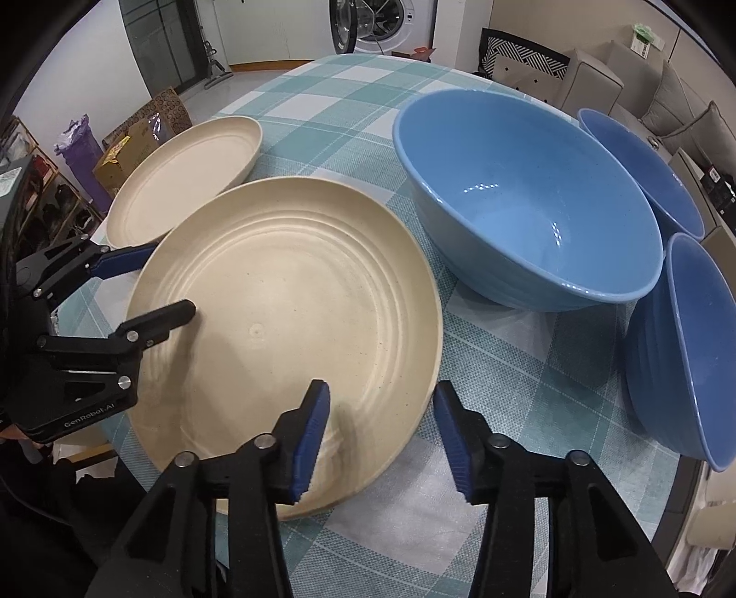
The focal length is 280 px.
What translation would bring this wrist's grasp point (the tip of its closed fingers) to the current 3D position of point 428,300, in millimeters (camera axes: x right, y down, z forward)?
(21, -45, 3)

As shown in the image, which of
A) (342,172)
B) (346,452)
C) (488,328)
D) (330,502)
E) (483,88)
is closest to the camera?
(330,502)

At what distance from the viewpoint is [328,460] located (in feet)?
0.41

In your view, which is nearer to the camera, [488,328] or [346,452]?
[346,452]

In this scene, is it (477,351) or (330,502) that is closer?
(330,502)

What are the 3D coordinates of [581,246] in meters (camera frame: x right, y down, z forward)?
(0.139, -0.050, 0.155)

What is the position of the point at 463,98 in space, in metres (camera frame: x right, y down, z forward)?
(0.055, -0.147, 0.140)

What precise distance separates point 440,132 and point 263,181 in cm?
11.8

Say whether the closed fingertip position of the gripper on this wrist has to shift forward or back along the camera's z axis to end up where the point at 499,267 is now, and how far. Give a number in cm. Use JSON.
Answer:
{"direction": "back", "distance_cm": 3.3}

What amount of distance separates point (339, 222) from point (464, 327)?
0.330 ft

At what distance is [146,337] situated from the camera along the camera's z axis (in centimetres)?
11.6

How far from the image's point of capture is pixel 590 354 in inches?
6.35

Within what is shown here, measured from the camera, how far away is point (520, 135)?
15.7 cm

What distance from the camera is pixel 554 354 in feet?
0.53

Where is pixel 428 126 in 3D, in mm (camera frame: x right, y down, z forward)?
(28, -113, 136)

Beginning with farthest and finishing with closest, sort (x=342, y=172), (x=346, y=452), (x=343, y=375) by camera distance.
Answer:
(x=342, y=172) > (x=343, y=375) > (x=346, y=452)

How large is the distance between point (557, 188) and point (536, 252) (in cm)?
5.7

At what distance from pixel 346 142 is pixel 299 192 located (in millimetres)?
117

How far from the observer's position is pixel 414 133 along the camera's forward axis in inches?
5.01

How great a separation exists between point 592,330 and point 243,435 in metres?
0.24

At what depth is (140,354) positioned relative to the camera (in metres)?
0.11

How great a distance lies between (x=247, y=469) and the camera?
0.198 feet

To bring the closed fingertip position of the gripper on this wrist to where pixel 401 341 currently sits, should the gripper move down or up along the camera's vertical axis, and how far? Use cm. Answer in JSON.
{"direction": "up", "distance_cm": 2.5}

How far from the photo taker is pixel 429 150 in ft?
0.47

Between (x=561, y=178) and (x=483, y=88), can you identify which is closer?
(x=561, y=178)

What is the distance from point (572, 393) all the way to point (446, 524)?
114mm

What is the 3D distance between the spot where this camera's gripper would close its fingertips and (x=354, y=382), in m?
0.02
